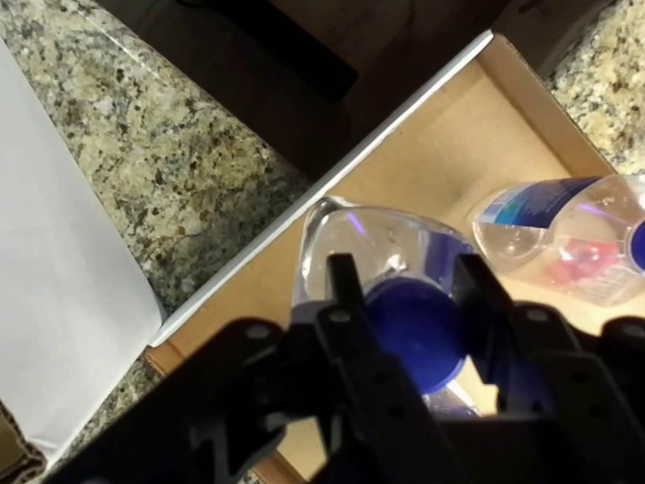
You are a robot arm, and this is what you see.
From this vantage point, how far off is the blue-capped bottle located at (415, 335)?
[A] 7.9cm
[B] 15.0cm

[B] 15.0cm

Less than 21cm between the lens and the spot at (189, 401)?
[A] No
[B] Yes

[B] Yes

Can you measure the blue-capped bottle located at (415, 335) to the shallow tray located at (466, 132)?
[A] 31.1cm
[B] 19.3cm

[A] 31.1cm

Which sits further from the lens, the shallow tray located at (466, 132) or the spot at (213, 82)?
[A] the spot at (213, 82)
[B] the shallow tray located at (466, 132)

[A] the spot at (213, 82)

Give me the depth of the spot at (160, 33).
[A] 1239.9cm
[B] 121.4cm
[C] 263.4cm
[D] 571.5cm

[B] 121.4cm

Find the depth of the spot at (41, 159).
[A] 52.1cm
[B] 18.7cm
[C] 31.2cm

[C] 31.2cm

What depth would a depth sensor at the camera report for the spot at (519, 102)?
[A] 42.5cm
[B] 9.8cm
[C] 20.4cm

[A] 42.5cm

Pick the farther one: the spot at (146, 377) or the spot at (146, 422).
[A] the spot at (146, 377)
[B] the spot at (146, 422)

[A] the spot at (146, 377)

